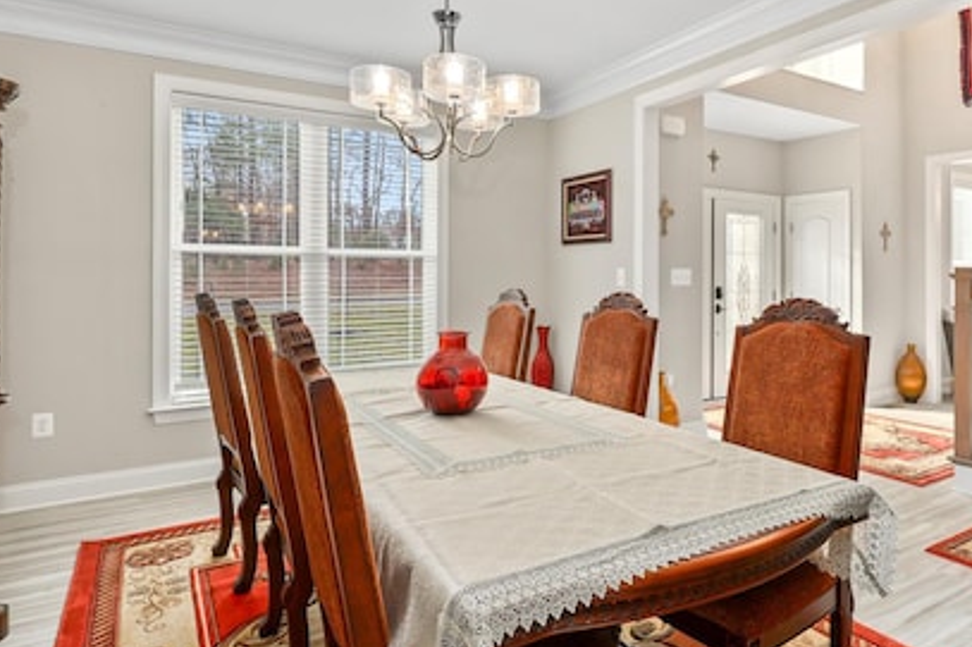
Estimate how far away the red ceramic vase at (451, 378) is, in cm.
211.3
